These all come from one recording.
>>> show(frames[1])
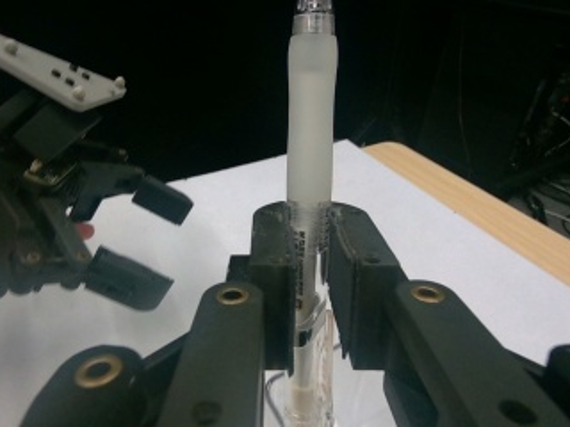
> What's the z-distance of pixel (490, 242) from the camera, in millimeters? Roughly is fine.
about 384 millimetres
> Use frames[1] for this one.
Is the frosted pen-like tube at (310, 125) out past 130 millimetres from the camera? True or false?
false
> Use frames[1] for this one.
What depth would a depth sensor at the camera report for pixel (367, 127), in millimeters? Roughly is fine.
about 1473 millimetres
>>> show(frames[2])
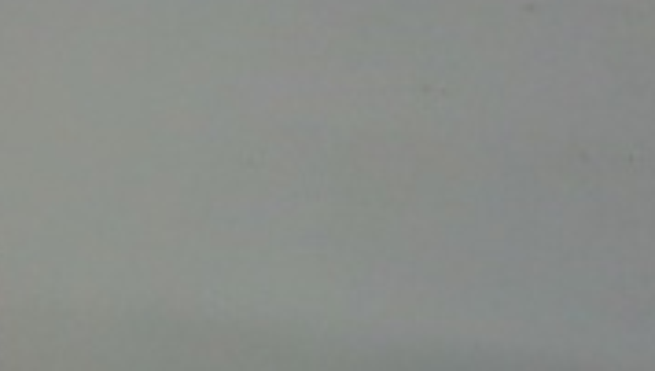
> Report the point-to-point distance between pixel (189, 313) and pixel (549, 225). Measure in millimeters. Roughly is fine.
about 97 millimetres
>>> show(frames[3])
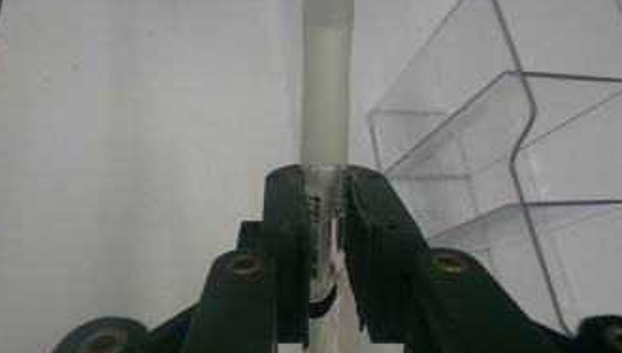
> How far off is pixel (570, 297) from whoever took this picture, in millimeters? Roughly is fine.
about 224 millimetres
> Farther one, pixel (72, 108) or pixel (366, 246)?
pixel (72, 108)
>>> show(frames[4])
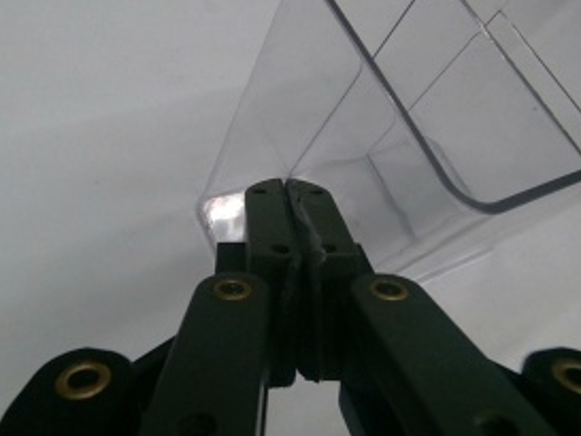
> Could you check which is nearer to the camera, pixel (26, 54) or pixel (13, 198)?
pixel (13, 198)
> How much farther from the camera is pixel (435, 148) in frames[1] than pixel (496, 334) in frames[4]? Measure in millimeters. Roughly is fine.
1301 millimetres
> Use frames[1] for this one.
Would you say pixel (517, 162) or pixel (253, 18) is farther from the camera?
pixel (517, 162)
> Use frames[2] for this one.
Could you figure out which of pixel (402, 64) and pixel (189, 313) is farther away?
pixel (402, 64)
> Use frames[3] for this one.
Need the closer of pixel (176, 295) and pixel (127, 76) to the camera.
pixel (176, 295)
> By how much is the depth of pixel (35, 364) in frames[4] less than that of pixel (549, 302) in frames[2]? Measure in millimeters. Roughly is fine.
72 millimetres
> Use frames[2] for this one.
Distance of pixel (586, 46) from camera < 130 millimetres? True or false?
false
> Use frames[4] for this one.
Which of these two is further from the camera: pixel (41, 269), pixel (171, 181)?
pixel (171, 181)
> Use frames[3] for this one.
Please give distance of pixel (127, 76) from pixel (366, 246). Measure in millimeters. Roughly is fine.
about 175 millimetres
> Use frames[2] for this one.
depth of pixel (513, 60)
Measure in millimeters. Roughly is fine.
about 258 millimetres
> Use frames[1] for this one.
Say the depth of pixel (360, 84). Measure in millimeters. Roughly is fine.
about 1361 millimetres
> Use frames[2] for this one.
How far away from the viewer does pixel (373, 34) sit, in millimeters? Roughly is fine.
about 271 millimetres
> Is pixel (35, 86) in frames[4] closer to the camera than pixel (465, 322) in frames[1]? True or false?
false
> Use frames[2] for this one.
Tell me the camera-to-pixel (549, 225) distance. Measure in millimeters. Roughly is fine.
about 215 millimetres
